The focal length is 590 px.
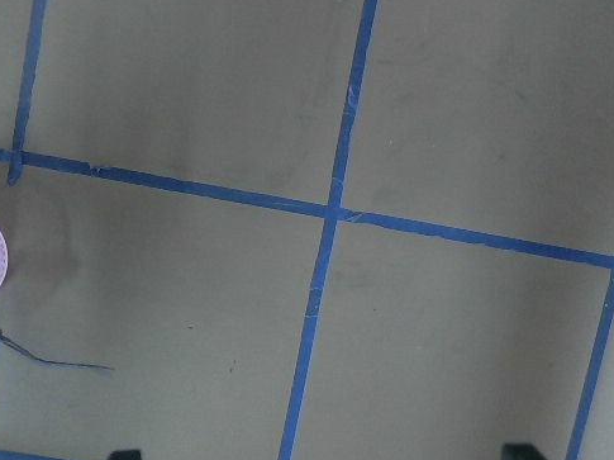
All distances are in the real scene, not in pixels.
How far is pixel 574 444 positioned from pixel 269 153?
350 mm

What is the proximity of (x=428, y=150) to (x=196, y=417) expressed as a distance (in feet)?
0.92

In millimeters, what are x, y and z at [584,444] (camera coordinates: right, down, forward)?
(232, 179, 500)

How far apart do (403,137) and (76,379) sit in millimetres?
321

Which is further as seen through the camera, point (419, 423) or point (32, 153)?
point (419, 423)

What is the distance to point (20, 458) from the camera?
1.501 feet

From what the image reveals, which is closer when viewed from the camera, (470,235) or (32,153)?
(32,153)

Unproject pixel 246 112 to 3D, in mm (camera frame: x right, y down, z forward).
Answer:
(-47, -90, 453)

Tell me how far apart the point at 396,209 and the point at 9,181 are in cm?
30.0

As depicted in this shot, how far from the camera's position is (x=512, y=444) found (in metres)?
0.49

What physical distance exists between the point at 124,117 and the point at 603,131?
37.4 cm

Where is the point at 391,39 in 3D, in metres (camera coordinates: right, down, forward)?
(0.064, -0.145, 0.459)

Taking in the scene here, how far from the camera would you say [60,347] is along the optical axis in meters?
0.45

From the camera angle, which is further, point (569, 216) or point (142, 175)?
point (569, 216)

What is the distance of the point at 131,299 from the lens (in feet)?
1.50

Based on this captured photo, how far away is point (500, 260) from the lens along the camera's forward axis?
1.577ft

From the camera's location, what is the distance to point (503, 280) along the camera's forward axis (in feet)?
1.58

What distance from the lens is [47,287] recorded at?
44.9 cm

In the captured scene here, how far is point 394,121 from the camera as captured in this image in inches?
18.27

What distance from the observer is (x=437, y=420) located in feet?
1.60

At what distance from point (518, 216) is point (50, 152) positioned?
1.210 feet
